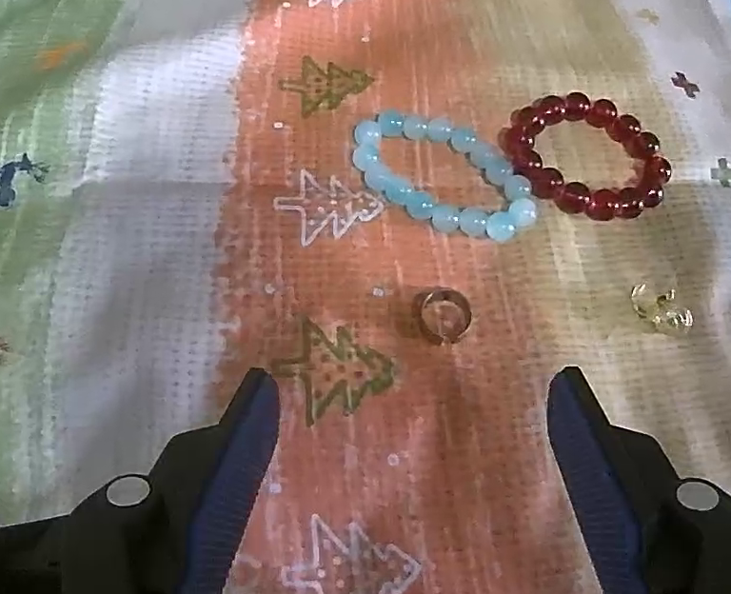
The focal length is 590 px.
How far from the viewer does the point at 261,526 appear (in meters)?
0.17

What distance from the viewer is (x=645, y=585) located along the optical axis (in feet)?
0.21

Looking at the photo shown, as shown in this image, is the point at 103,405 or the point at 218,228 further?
the point at 218,228

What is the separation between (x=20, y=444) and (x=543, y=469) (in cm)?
17.9

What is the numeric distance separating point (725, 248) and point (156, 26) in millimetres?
295

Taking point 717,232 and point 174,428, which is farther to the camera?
point 717,232

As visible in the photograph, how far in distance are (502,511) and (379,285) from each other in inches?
3.59

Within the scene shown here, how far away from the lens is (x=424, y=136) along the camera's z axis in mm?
242

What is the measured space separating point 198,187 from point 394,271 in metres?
0.09

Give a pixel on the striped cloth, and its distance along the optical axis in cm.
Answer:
(21, 87), 23.7 cm

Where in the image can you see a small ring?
(441,316)

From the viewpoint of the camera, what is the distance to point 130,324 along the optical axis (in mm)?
197

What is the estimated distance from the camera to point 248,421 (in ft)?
0.35

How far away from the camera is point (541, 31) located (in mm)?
276

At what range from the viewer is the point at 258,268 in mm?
212

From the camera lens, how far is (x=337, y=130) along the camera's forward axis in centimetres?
24.1

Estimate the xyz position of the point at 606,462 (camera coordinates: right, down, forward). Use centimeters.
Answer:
(3.8, 2.8, 8.7)

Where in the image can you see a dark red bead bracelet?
(585, 172)

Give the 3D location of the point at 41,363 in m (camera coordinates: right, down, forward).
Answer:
(-0.116, 0.026, 0.187)

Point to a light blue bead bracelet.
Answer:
(446,177)

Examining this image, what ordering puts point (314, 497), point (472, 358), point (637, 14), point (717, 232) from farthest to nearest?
point (637, 14) → point (717, 232) → point (472, 358) → point (314, 497)
